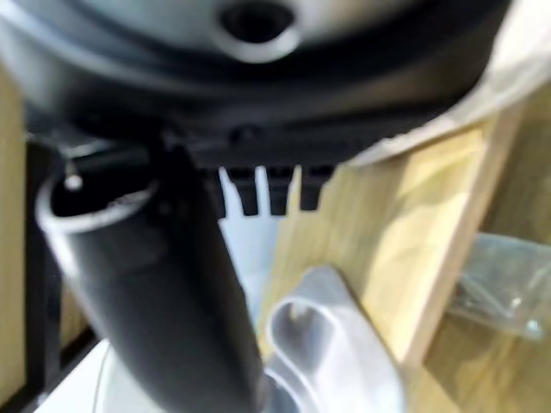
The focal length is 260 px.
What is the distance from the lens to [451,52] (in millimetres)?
48

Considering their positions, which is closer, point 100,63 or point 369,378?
point 100,63

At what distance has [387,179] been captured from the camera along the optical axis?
21.8 cm

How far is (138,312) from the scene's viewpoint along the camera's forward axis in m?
0.071

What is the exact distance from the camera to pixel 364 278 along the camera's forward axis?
0.223m

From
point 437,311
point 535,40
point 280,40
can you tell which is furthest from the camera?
point 437,311

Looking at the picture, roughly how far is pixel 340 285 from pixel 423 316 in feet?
0.264

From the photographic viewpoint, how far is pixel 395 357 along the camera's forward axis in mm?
175

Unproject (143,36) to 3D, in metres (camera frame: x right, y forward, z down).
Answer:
(-0.022, 0.043, -0.030)

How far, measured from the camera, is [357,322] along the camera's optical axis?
200mm

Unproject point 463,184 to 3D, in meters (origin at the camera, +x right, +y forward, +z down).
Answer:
(0.110, 0.150, -0.017)

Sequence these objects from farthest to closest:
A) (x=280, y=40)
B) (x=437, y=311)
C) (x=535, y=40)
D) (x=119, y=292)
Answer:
1. (x=437, y=311)
2. (x=535, y=40)
3. (x=119, y=292)
4. (x=280, y=40)

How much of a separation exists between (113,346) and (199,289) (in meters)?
0.033

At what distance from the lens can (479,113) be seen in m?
0.135

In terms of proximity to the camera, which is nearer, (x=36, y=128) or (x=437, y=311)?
(x=36, y=128)

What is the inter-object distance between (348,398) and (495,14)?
21.8 centimetres

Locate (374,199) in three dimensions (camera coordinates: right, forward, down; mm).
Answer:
(90, 231, -14)

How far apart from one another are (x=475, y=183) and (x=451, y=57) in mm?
127

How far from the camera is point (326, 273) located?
25.7 centimetres

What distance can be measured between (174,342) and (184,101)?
69 mm

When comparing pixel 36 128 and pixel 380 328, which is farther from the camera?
pixel 380 328

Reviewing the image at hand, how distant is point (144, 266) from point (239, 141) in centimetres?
4.0

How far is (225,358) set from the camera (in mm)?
91
